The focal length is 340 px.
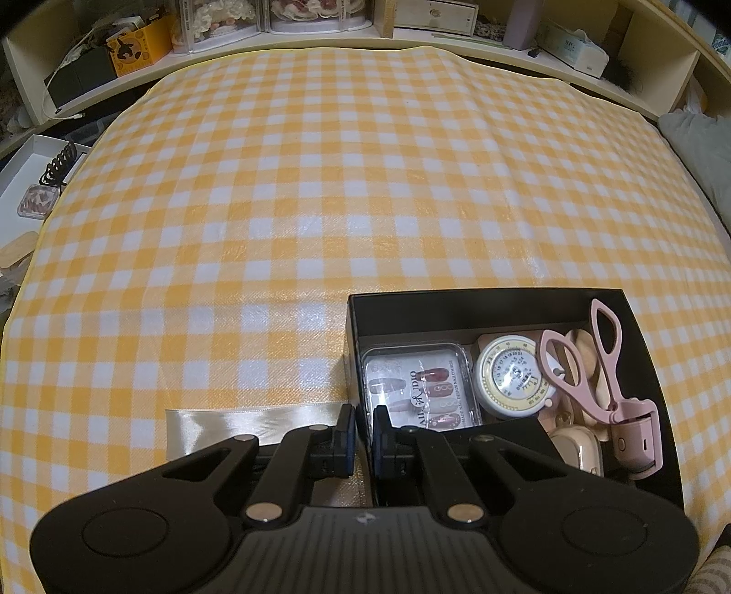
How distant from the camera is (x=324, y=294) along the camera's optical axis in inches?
9.23

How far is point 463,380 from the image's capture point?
21.2cm

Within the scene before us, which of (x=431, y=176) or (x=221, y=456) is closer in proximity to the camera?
(x=221, y=456)

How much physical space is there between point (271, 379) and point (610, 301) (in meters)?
0.237

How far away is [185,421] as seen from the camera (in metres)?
0.186

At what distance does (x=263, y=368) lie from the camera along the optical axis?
0.209 metres

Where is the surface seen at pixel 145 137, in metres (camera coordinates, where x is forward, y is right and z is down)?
(0.287, -0.255, -0.229)

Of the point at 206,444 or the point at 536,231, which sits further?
the point at 536,231

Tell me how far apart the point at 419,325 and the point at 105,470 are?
22.9cm

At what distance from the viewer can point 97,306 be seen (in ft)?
0.674

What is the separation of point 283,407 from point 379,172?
217 millimetres

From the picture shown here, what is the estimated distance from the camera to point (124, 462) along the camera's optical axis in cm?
16.9

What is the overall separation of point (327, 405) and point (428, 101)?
0.370 m

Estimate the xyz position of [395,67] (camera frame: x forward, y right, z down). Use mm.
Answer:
(370, 43, -374)

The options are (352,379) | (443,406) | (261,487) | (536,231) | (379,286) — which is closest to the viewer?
(261,487)

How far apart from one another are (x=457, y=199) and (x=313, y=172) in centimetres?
13.1

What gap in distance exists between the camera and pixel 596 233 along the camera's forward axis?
29.3 cm

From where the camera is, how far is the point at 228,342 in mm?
212

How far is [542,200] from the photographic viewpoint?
0.981 feet

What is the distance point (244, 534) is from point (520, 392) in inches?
6.85

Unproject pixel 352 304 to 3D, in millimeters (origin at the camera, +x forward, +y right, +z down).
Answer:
(159, -6, -13)

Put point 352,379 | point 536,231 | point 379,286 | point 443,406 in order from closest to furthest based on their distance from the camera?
point 352,379 → point 443,406 → point 379,286 → point 536,231

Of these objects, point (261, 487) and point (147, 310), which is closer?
point (261, 487)
